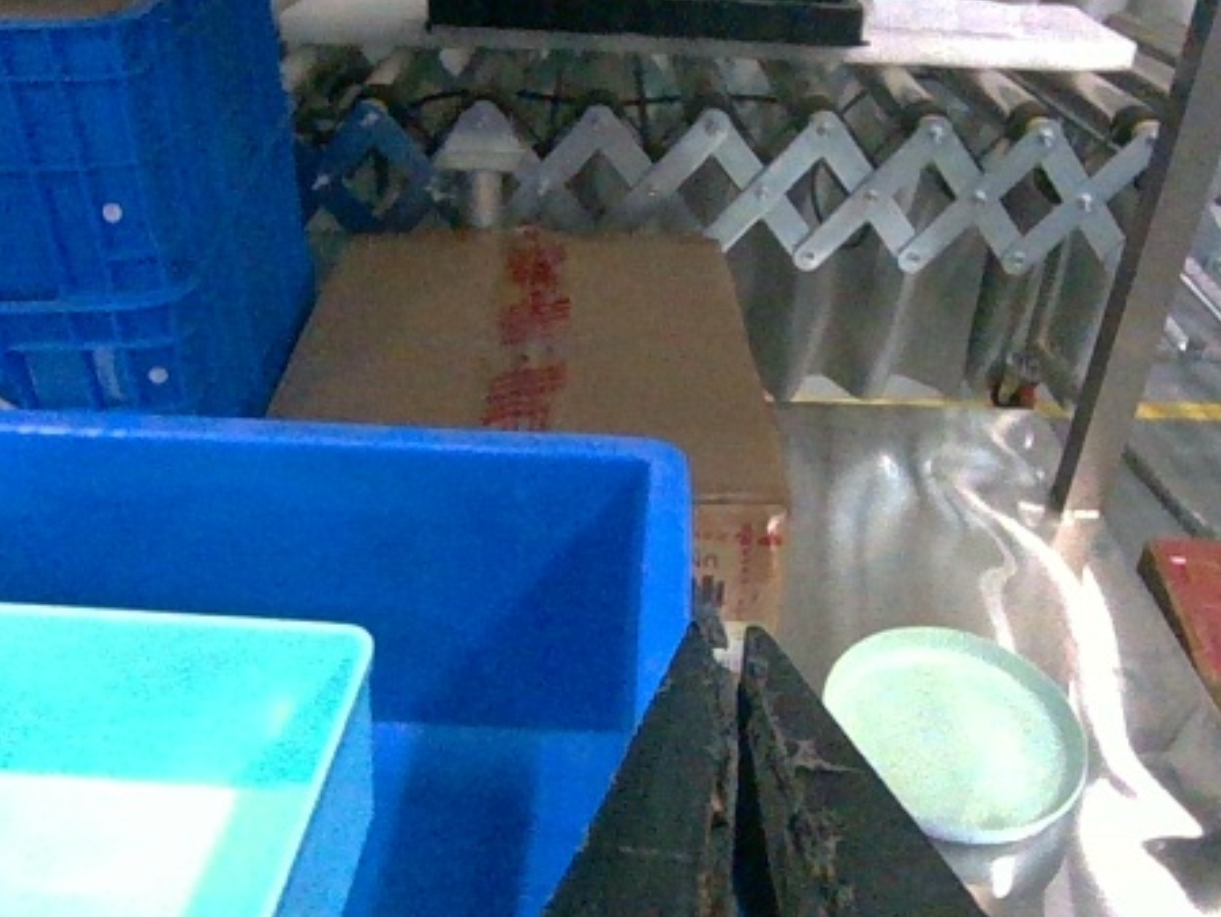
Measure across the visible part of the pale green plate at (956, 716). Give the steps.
Real size ≈ 19.0 cm
Endpoints: (888, 630), (1050, 833)
Size in pixels = √((1050 - 888)² + (833 - 630)²) = 260 px
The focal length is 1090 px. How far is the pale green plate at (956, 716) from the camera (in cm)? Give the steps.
Depth = focal length · real size / size in pixels = 1090 · 19.0 / 260 = 79.7 cm
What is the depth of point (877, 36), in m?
1.137
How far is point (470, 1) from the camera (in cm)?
114.1
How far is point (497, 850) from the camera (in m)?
0.493
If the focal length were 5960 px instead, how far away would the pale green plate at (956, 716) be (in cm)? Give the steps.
Depth = focal length · real size / size in pixels = 5960 · 19.0 / 260 = 435.5 cm
